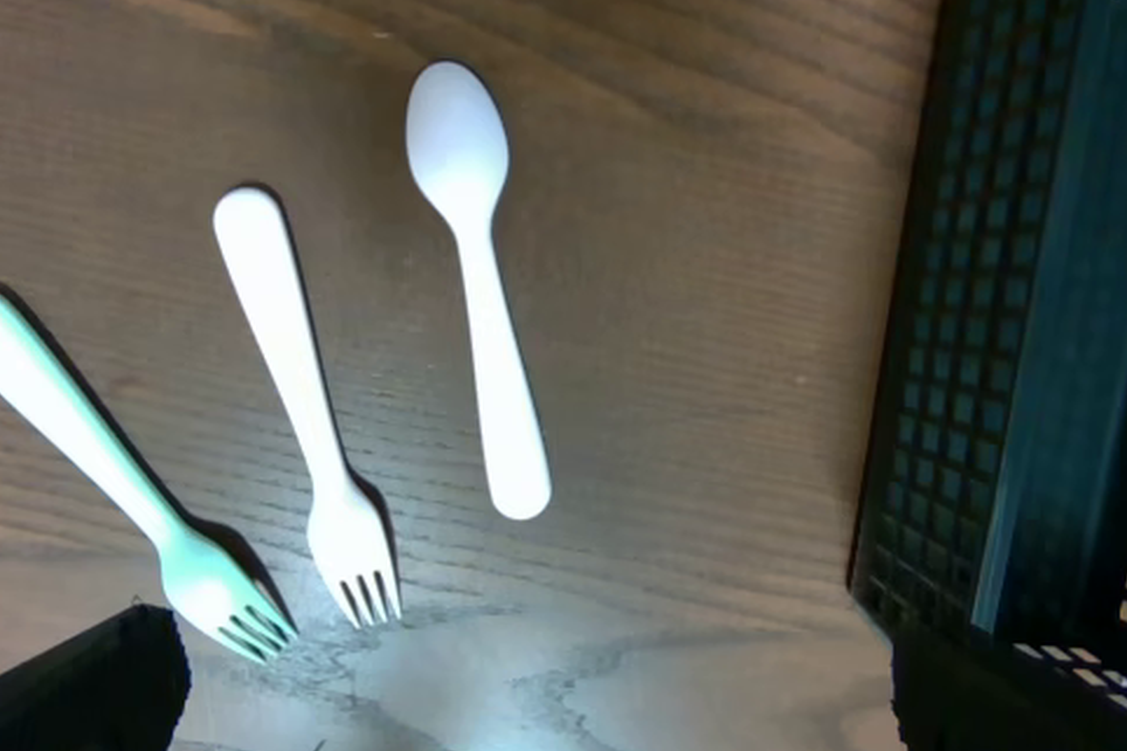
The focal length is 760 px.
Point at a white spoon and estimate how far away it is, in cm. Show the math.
Pixel: (482, 309)
Opposite edges: (440, 61), (531, 518)
Size in the image = sqrt((531 - 440)^2 + (518 - 61)^2) = 466 px
Real size: about 16.3 cm
Depth = focal length * real size / size in the image = 760 * 16.3 / 466 = 26.6 cm
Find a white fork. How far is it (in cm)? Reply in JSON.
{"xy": [309, 403], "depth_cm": 26.7}
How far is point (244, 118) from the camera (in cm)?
25.3
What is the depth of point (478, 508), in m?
0.280
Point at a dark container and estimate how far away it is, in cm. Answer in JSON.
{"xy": [1083, 309], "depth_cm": 29.0}
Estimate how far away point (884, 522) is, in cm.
27.5
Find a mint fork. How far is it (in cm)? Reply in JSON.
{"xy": [101, 473], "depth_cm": 26.0}
